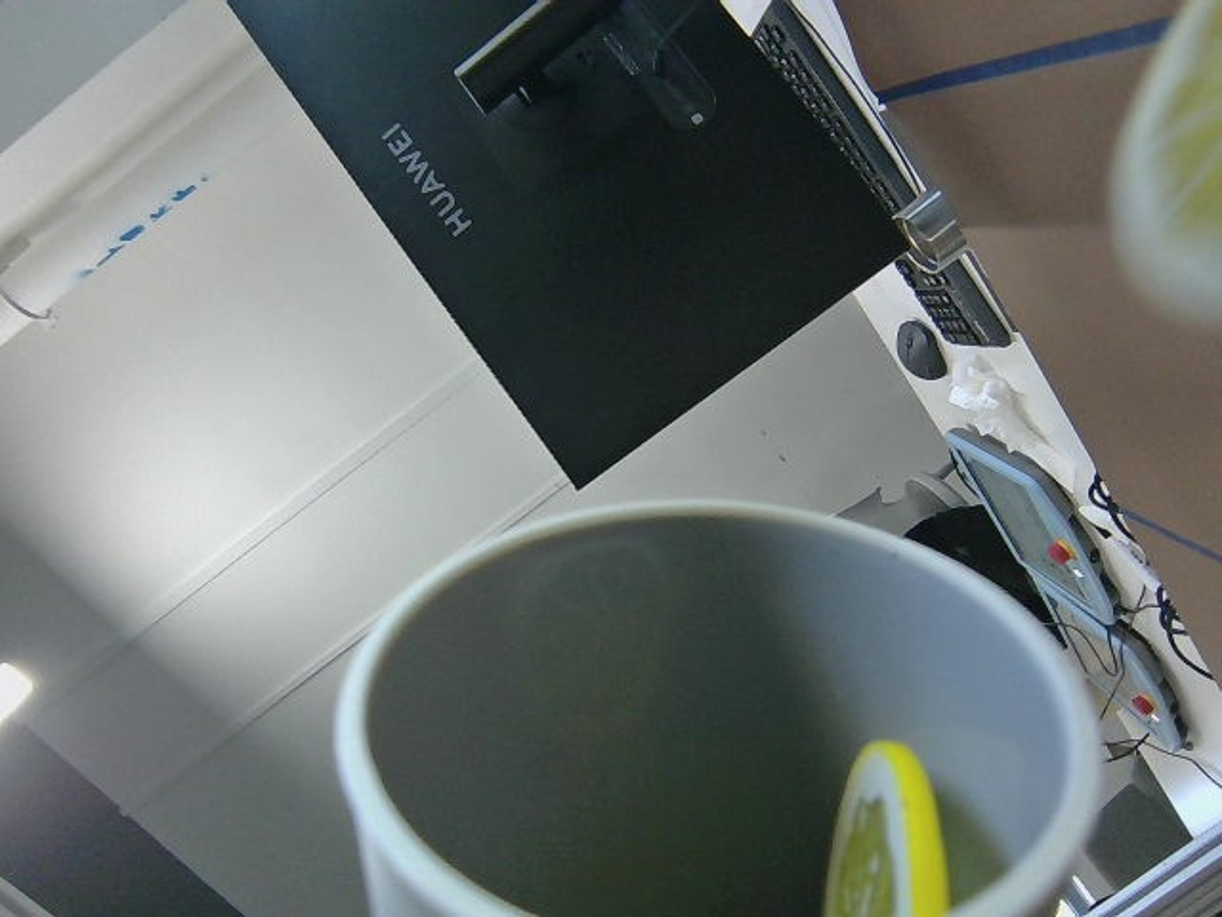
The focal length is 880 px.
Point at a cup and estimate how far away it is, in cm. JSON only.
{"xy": [613, 715], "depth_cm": 14.1}
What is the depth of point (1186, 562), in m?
0.69
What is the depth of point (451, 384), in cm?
258.0
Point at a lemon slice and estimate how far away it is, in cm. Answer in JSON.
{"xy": [888, 858], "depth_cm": 10.5}
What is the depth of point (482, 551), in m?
0.13
